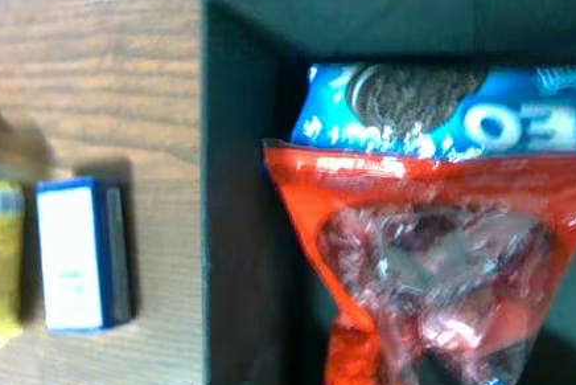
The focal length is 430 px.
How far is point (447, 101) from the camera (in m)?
0.14
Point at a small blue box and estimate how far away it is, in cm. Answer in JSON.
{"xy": [78, 203], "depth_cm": 21.1}
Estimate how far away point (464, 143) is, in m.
0.13
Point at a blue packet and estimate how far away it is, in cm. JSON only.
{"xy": [453, 111], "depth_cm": 13.6}
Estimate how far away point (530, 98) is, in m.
0.13
